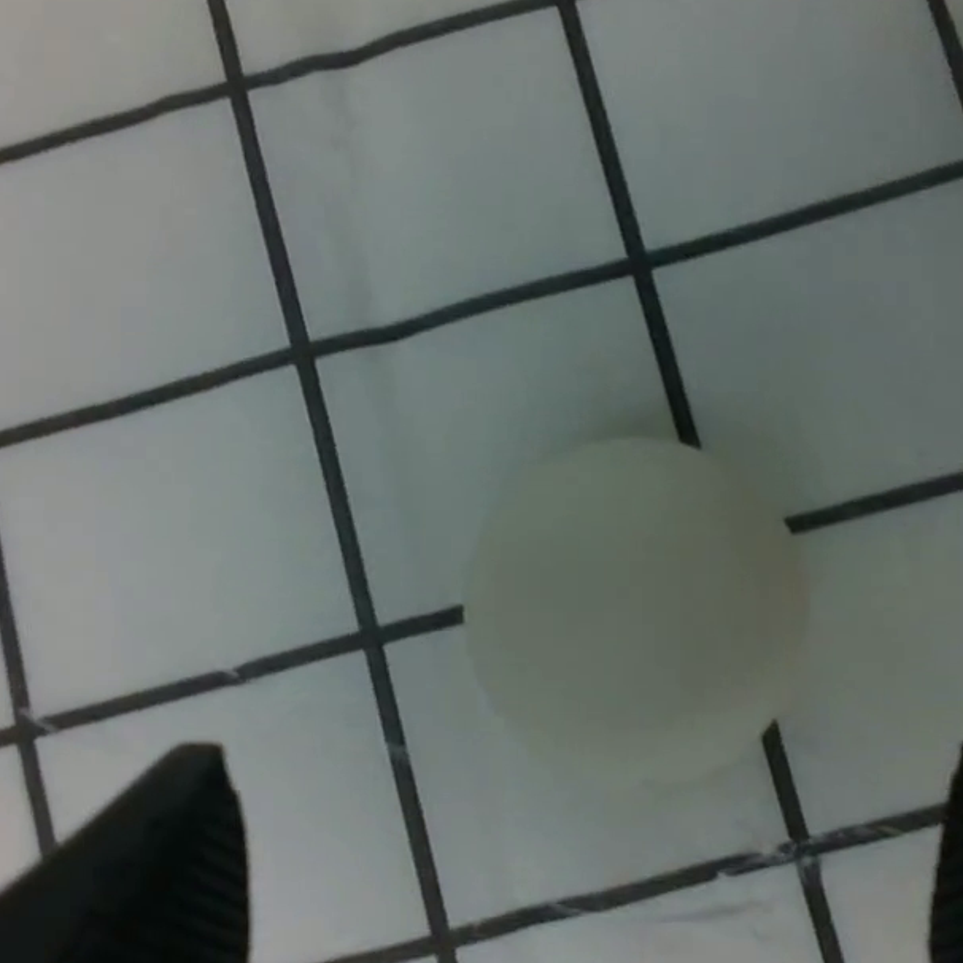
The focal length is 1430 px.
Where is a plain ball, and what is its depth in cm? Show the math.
Pixel: (634, 569)
Endpoints: (636, 439), (636, 785)
Apparent size = 785 - 439 = 346 px
Actual size ≈ 4.2 cm
Distance from the camera = focal length * actual size / apparent size = 1430 * 4.2 / 346 = 17.4 cm
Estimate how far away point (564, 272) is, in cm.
19.3
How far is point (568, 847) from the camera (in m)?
0.182
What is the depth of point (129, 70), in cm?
20.3
